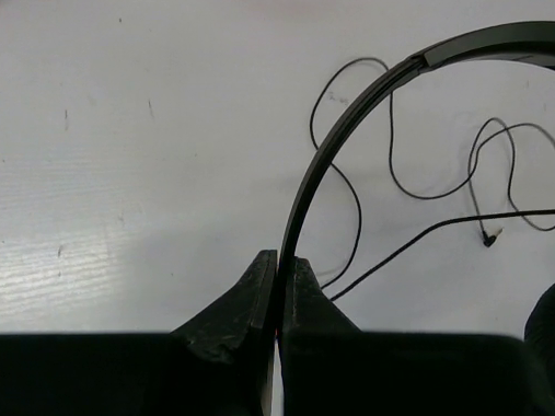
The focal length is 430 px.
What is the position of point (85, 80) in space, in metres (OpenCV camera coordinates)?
(-0.153, -0.102, 0.354)

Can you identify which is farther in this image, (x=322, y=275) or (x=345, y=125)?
(x=322, y=275)

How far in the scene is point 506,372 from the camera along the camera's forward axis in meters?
0.03

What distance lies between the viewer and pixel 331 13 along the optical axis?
0.43 meters

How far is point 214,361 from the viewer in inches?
1.81

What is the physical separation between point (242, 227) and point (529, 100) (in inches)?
15.19

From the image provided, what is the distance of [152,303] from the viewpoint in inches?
13.70

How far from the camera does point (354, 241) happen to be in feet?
1.34

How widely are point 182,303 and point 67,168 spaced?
139mm

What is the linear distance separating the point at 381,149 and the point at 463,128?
0.11 metres

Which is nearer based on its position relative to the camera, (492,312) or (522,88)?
(492,312)

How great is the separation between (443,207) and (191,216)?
0.26 meters

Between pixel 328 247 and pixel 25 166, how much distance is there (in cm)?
25.6

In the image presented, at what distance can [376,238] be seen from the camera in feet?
1.36

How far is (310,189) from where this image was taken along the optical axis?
0.419 ft

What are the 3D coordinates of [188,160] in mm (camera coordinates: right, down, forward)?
(-75, -40, 371)

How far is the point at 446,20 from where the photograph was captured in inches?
18.75

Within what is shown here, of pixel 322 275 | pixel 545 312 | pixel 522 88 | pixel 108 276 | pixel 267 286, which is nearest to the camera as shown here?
pixel 267 286

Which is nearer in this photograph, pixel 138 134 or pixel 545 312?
pixel 545 312

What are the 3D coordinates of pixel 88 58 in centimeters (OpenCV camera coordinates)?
(-15.3, -12.1, 35.6)

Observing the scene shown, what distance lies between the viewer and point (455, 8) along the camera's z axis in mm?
483

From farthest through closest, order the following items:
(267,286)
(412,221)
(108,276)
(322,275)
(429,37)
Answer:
(429,37), (412,221), (322,275), (108,276), (267,286)

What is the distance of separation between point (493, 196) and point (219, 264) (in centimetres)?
31.3
